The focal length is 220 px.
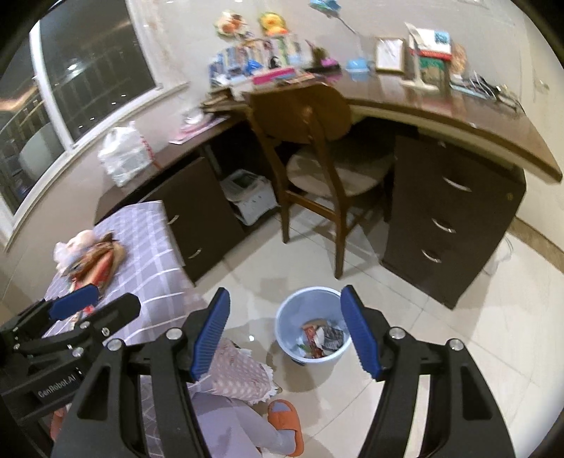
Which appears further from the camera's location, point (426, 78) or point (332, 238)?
point (332, 238)

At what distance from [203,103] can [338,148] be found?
2.659ft

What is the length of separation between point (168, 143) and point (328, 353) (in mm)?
1340

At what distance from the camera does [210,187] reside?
95.1 cm

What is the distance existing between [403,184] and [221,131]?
0.778 metres

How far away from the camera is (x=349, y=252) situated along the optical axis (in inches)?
41.30

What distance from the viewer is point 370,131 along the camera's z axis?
903 mm

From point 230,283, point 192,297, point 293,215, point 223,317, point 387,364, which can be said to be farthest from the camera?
point 293,215

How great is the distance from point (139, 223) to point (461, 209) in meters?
0.789

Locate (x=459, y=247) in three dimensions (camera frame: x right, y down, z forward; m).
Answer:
(0.556, 0.038, 0.524)

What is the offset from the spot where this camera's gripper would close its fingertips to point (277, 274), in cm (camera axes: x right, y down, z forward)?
(-3.4, 15.6, 93.6)

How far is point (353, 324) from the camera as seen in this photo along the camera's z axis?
0.305 ft

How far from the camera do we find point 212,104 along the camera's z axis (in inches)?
38.51

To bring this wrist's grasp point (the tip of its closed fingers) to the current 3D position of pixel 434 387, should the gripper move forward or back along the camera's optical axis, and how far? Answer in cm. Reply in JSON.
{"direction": "back", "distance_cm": 7.5}

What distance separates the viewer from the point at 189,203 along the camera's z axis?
2.976 feet

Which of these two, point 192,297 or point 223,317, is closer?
point 223,317

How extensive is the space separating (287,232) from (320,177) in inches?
15.89

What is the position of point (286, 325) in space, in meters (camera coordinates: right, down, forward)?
(0.009, 0.300, 0.687)

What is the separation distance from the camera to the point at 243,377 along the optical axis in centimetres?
40.4

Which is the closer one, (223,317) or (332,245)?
(223,317)

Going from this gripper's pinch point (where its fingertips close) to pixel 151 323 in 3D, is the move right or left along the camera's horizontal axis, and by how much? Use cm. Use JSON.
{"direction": "left", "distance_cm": 15.8}

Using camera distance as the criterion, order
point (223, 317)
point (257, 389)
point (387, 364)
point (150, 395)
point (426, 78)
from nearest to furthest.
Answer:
point (387, 364)
point (223, 317)
point (150, 395)
point (257, 389)
point (426, 78)

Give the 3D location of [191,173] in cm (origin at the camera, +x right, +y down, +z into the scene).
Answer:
(-40.0, -26.7, 85.1)

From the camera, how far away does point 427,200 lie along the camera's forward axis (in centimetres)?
54.1

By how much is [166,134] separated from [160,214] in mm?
983

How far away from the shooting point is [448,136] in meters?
0.390

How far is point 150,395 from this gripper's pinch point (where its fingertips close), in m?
0.230
